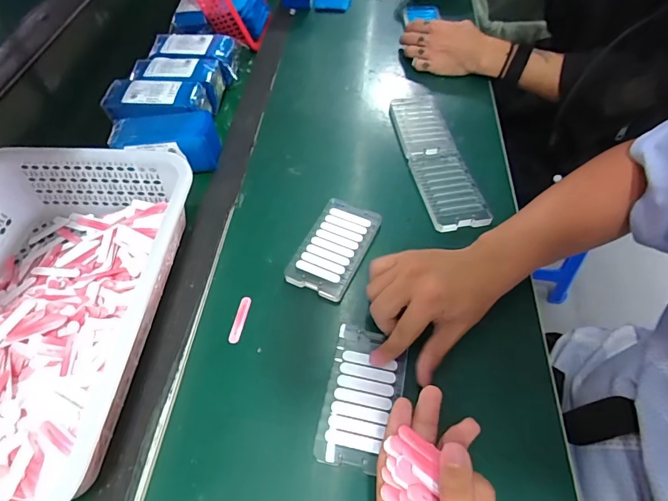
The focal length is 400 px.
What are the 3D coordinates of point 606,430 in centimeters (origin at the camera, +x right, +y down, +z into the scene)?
(24.6, 16.2, 36.4)

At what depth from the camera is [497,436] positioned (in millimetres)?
349

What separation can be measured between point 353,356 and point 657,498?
254 mm

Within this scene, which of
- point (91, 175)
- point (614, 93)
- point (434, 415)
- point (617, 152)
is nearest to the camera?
point (434, 415)

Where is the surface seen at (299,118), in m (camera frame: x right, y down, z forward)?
(-0.052, -0.198, 0.609)

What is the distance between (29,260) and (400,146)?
18.99 inches

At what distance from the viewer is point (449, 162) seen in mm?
537

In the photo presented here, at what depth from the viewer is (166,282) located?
441 mm

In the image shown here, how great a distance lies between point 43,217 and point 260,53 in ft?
1.473

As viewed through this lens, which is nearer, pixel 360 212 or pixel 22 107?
pixel 360 212

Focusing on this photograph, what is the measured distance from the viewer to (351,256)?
449mm

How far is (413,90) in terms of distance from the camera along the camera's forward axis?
64.5 cm

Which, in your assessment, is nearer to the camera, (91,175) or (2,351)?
(2,351)

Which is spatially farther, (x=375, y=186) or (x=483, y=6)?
(x=483, y=6)

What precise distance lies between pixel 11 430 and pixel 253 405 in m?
0.186

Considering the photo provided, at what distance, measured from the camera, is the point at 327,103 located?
633 millimetres

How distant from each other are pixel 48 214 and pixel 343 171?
0.377 metres

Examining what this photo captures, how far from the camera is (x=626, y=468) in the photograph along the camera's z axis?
1.151 feet

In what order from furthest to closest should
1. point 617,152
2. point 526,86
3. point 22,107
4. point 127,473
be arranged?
point 22,107
point 526,86
point 617,152
point 127,473

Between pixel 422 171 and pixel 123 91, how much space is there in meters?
0.426

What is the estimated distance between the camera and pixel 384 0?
834 millimetres

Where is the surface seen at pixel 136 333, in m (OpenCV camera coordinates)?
(-0.186, 0.078, 0.381)

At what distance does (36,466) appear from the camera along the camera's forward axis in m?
0.316
